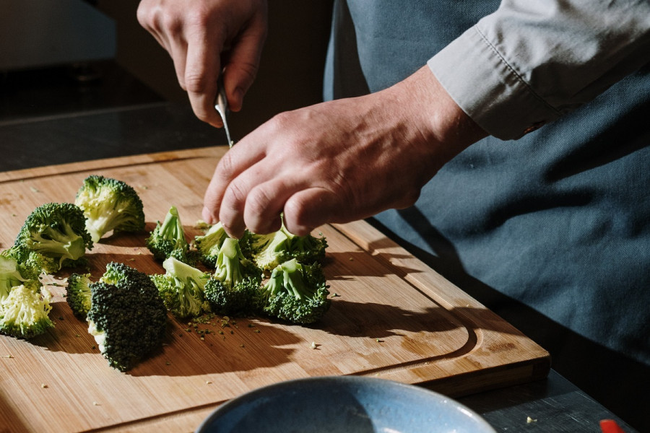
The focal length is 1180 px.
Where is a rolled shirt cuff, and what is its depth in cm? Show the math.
Location: (489, 88)
Edge pixels: (444, 47), (535, 128)
Span in the image = √((535 - 444)² + (128 - 47)²) = 122 px
Real span ≈ 7.1 cm
Depth = focal length · real span / span in the image = 1180 · 7.1 / 122 = 68.7 cm
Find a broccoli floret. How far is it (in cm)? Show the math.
Location: (126, 315)
Edge pixels: (120, 263), (130, 367)
Span in the image = √((130 - 120)² + (367 - 263)²) = 104 px
Real span ≈ 6.4 cm
Depth = focal length · real span / span in the image = 1180 · 6.4 / 104 = 72.6 cm
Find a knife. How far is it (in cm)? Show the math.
Location: (222, 107)
Edge pixels: (219, 74), (229, 146)
Span in the image = √((229 - 219)² + (146 - 74)²) = 73 px
Real span ≈ 5.5 cm
Depth = focal length · real span / span in the image = 1180 · 5.5 / 73 = 88.9 cm
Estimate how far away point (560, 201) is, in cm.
86.2
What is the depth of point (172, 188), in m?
0.980
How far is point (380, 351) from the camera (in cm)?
73.8
